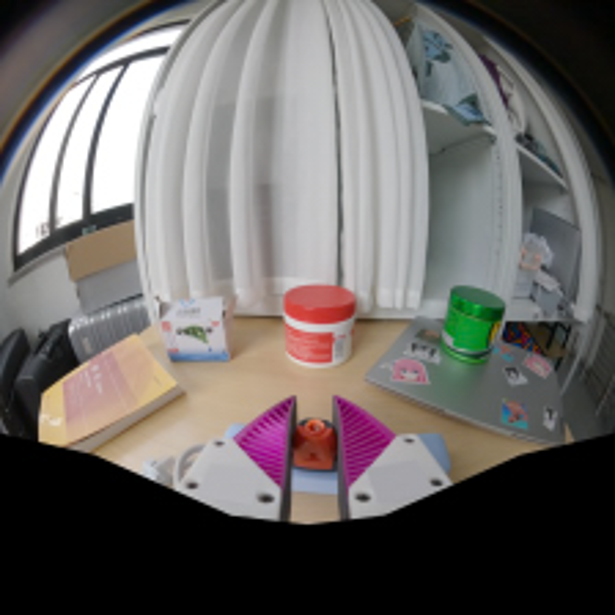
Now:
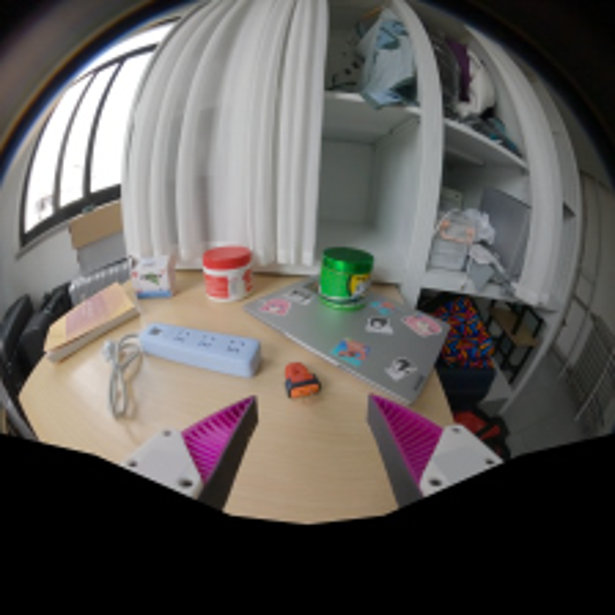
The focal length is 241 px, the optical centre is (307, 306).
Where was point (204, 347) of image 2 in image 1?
hidden
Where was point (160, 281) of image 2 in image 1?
[210, 337]
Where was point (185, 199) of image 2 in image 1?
[243, 214]
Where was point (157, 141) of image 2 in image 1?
[195, 130]
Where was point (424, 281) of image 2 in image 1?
[509, 314]
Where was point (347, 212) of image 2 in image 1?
hidden
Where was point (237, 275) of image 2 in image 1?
[345, 331]
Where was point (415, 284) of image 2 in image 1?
hidden
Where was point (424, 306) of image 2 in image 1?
hidden
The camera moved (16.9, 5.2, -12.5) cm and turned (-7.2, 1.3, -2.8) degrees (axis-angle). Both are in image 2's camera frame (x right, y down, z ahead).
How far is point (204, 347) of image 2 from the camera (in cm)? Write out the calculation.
In image 1: hidden, so can't triangulate
Depth by eye ≈ 28.3 cm
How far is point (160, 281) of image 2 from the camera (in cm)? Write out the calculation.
In image 1: (210, 337)
Lens distortion: too large to triangulate
Depth by eye ≈ 43.5 cm
